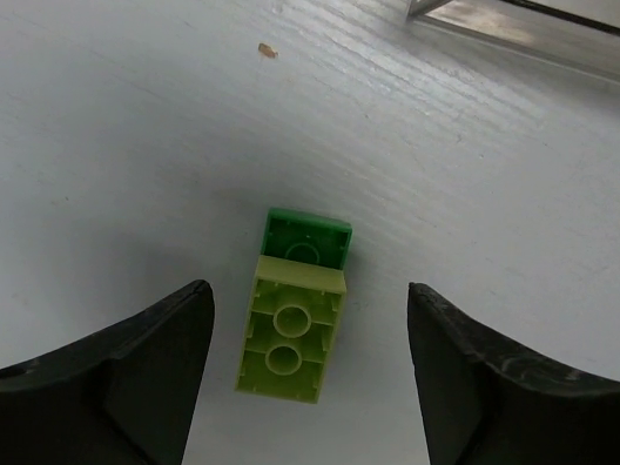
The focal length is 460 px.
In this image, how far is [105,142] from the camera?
0.174 metres

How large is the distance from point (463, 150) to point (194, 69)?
0.104m

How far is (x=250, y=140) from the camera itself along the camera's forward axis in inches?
6.84

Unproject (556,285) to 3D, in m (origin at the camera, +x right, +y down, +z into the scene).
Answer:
(0.105, 0.023, 0.192)

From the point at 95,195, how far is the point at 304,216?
0.267ft

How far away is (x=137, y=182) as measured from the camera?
179 millimetres

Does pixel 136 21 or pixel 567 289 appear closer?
pixel 136 21

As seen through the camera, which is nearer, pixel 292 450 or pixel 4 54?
pixel 4 54

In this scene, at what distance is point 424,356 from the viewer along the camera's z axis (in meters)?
0.121

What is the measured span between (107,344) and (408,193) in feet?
0.405

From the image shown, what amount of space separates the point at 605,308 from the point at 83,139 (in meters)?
0.225

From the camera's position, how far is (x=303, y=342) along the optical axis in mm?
171

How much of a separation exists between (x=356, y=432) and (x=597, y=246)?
13.6 centimetres

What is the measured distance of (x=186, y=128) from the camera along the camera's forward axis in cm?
17.2

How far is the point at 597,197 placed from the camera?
18.0 centimetres

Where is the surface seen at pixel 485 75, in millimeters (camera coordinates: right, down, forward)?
(64, -57, 166)

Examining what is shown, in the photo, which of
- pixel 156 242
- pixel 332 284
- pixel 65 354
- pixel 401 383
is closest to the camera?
pixel 65 354

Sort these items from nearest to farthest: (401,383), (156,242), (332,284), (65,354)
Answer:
(65,354)
(332,284)
(156,242)
(401,383)

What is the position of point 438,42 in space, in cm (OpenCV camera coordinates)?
(4.6, -6.7, 16.3)

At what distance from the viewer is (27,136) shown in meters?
0.174

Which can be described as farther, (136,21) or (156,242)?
(156,242)

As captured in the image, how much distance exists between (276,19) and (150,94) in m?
0.052

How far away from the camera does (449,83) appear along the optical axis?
16.7cm
